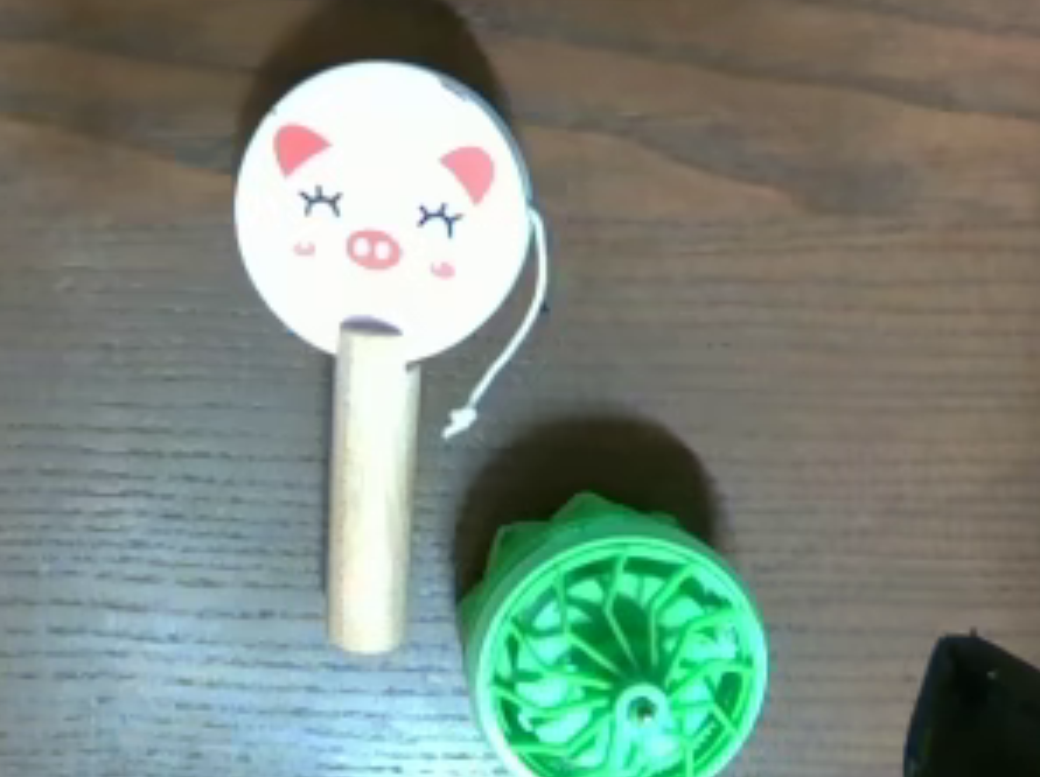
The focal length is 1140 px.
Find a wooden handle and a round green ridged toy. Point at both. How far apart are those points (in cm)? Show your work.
Wooden handle: at (379, 379), depth ~ 19.1 cm
Round green ridged toy: at (611, 628), depth ~ 19.1 cm
Difference across the image ~ 5.7 cm
Depth difference = 19.1 - 19.1 = 0.0 cm
Distance = sqrt(difference across the image**2 + depth difference**2) = sqrt(5.7**2 + 0.0**2) = 5.7 cm
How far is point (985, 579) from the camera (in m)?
0.219
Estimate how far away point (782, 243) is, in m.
0.209
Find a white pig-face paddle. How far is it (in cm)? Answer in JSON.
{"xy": [386, 218], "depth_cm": 18.8}
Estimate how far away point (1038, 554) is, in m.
0.218
